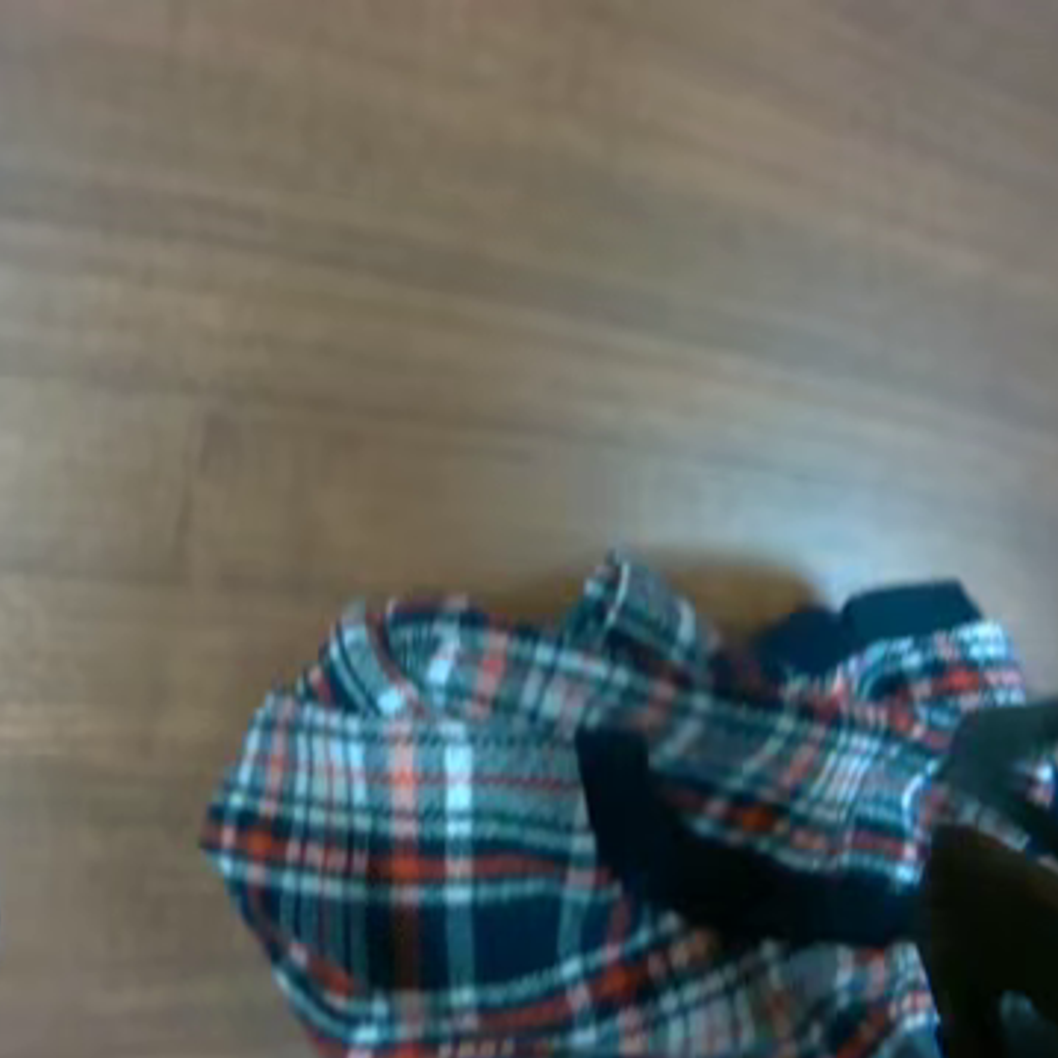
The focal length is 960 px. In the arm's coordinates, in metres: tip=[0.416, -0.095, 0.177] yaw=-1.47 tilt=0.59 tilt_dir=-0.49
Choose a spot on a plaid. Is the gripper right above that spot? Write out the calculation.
Plaid: at (464, 944)
Where the gripper would land: (221, 666)
Gap right in the picture ≈ 0.068 m
Gap up in the picture ≈ -0.081 m
Picture right, in the arm's axes = (cos(yaw), sin(yaw)) = (cos(-1.47), sin(-1.47)) = (0.101, -0.995)
Picture up, in the arm's axes = (-sin(yaw), cos(yaw)) = (0.995, 0.101)
Move = gap right · picture right + gap up · picture up = 0.068 · (0.101, -0.995) + (-0.081) · (0.995, 0.101) = (-0.074, -0.076) m
New position = tip + move = (0.416, -0.095) + (-0.074, -0.076) = (0.342, -0.171) m
Length of the move = √((-0.074)² + (-0.076)²) = 0.106 m
Lined up (within 0.02 m)? 0.106 ≥ 0.02, so no
